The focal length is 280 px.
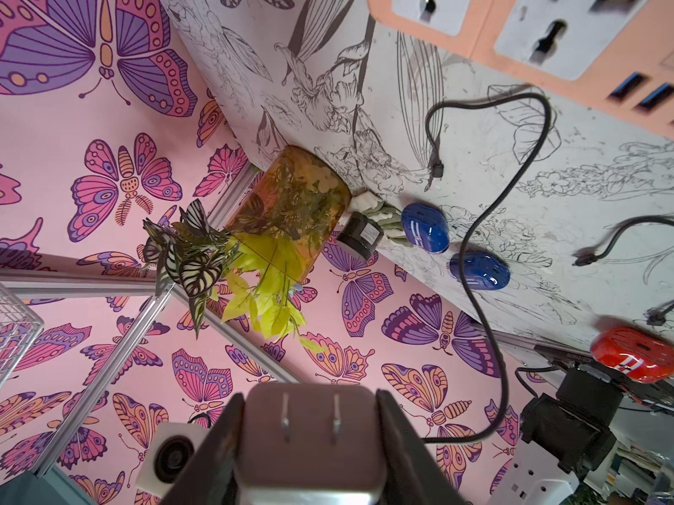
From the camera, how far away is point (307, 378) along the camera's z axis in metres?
0.775

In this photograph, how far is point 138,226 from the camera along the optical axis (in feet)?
1.801

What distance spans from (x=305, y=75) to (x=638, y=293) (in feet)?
1.147

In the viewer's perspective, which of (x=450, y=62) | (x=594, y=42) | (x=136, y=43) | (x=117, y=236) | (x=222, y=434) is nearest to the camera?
(x=222, y=434)

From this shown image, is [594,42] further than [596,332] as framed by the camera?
No

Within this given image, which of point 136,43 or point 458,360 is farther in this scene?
point 458,360

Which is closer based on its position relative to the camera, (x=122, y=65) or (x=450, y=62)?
(x=450, y=62)

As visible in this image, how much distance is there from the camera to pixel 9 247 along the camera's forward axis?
1.146 ft

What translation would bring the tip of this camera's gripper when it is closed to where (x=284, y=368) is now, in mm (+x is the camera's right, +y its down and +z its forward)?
(-136, 243, 667)

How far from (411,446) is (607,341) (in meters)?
0.376

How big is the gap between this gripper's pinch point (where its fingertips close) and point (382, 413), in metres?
0.024

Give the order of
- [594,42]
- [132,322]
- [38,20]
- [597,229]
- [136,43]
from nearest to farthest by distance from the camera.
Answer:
[594,42], [597,229], [38,20], [136,43], [132,322]

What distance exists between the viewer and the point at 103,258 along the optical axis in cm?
51.3

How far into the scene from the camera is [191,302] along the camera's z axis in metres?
0.332

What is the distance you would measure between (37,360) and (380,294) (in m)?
0.769

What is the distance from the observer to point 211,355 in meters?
0.766

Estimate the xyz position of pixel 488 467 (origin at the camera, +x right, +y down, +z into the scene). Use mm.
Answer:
(382, 514, 779)

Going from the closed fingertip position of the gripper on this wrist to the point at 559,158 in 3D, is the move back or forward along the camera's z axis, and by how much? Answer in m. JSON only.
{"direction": "forward", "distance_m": 0.101}

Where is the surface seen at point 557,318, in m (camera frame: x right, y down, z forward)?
(0.299, 0.084, 0.422)

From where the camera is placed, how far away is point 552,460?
0.439 metres

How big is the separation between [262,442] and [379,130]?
0.270m

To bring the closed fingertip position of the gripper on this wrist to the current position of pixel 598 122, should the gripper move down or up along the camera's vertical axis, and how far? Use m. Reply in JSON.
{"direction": "up", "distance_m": 0.113}

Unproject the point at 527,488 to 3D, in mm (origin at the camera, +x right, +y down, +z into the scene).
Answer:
(267, 312, 438)

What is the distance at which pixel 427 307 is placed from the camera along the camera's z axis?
0.806 m

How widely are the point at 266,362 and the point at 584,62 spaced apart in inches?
30.31

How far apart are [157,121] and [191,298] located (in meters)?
0.311

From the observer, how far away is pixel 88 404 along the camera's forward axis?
2.335 ft
